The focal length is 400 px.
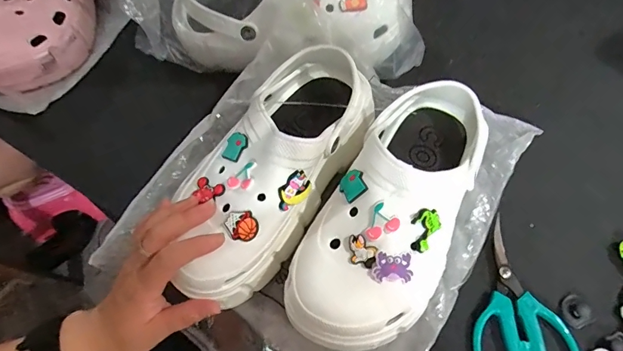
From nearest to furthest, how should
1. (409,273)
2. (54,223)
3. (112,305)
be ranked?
(409,273) → (112,305) → (54,223)

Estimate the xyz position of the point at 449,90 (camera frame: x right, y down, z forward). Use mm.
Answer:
(123, -76, 357)

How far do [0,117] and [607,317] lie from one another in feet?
2.10

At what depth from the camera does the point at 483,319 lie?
1.113 feet

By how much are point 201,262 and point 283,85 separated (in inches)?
7.19

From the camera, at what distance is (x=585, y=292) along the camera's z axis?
1.169 ft

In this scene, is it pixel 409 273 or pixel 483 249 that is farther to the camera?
pixel 483 249

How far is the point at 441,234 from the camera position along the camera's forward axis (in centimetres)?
29.9

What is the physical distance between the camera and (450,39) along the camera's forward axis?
53.9 centimetres

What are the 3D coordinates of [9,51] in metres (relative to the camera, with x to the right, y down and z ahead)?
(-0.336, -0.138, 0.444)

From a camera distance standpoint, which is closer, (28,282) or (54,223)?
(28,282)

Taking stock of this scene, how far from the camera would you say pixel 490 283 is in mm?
355

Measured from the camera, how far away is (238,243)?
0.991 feet

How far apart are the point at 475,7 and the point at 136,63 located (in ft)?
1.55

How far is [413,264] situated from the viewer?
0.946 feet

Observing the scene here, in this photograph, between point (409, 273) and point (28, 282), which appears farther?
point (28, 282)

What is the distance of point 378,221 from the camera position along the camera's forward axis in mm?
293

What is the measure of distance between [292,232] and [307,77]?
15.8 cm

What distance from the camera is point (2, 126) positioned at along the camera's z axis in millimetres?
455

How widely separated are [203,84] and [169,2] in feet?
0.32

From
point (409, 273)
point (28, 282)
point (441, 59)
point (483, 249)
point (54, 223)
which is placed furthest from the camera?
point (54, 223)

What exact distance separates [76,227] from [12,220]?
156 mm

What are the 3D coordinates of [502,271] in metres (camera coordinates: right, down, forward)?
(0.172, 0.087, 0.360)
